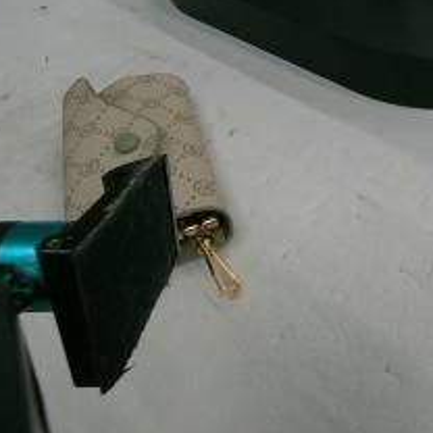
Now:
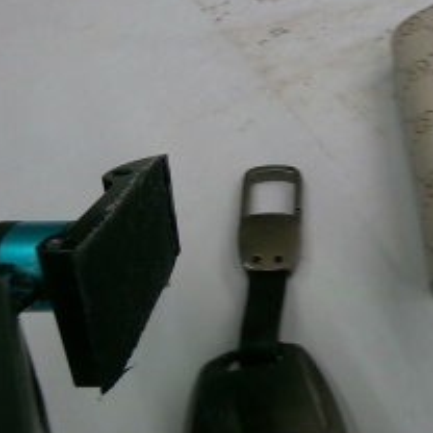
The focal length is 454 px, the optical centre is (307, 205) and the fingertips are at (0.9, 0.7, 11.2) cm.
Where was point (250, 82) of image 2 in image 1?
out of view
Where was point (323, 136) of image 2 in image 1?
[19, 200]
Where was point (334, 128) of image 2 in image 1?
[29, 192]
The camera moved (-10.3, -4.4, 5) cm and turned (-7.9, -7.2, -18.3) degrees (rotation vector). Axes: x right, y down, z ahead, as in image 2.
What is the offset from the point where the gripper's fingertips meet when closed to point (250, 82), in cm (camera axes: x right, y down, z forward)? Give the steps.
Same point in image 1: out of view, so can't triangulate
Depth ≈ 18.7 cm
Right of the camera = (x − centre x) × depth ÷ focal length = (250 − 307) × 18.7 ÷ 454 = -2.3 cm
Down from the camera = (y − centre y) × depth ÷ focal length = (82 − 205) × 18.7 ÷ 454 = -5.1 cm
From the fingertips = (right, down, depth) − fingertips = (-2.3, -5.1, 18.7) − (0.9, 0.7, 11.2) = (-3.2, -5.8, 7.5) cm
Would the fingertips close on that exact spot? no
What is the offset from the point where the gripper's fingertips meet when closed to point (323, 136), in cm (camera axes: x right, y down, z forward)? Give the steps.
Same point in image 1: (19, 200)
Lens distortion: small
Without the rotation = (19, 200) rotated by (7.9, 7.2, 18.3) degrees = (112, 62)
Shift in x = 112 − 323 = -211 px
Pixels from centre = 112 − 307 = -195 px
Depth = (focal length × move right − pixels from centre × move ahead) ÷ shift = (454 × (-10.3) − (-195) × 5) ÷ (-211) = (-4676.2 − (-975)) ÷ (-211) = -3701.2 ÷ (-211) = 17.5 cm
Right of the camera = (x − centre x) × depth ÷ focal length = (323 − 307) × 17.5 ÷ 454 = 0.6 cm
Down from the camera = (y − centre y) × depth ÷ focal length = (136 − 205) × 17.5 ÷ 454 = -2.7 cm
From the fingertips = (right, down, depth) − fingertips = (0.6, -2.7, 17.5) − (0.9, 0.7, 11.2) = (-0.3, -3.4, 6.3) cm
Would the fingertips close on that exact spot? no
